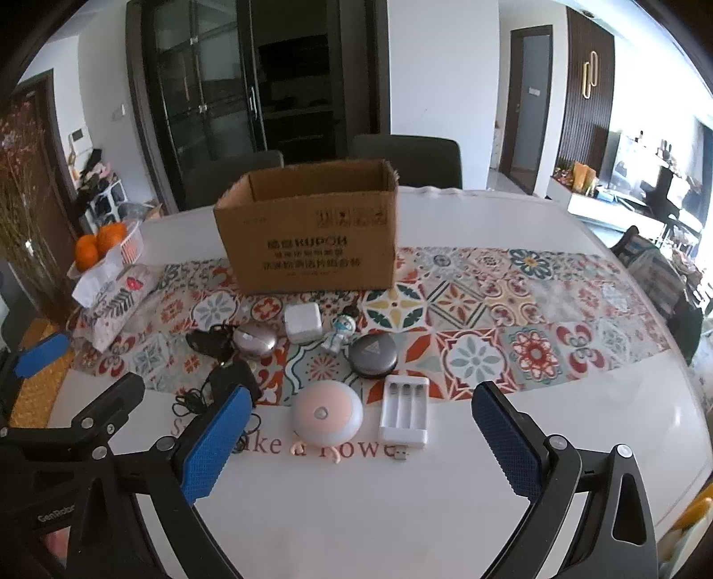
[request] Estimate the distance that separates the cardboard box near x=301, y=228 and the white charger near x=303, y=318.
A. 0.193 m B. 0.110 m
[reply] B
[request] Compute the depth of the white charger near x=303, y=318 in camera coordinates.
A. 0.507 m B. 0.328 m C. 0.784 m
[reply] B
[request] Looking at the white charger near x=303, y=318, how wide is it?
A. 0.045 m B. 0.024 m
[reply] A
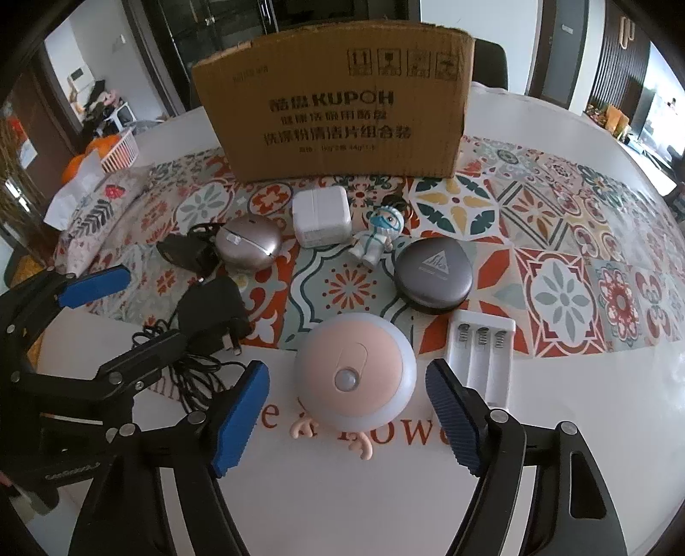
[request] Estimate the distance that separates the white charger near x=322, y=220 and the white battery holder near x=479, y=350.
A. 0.247 m B. 0.430 m C. 0.142 m D. 0.748 m
[reply] C
[request] Compute the depth of the cardboard box in camera coordinates.
A. 0.353 m B. 0.241 m C. 0.165 m
[reply] C
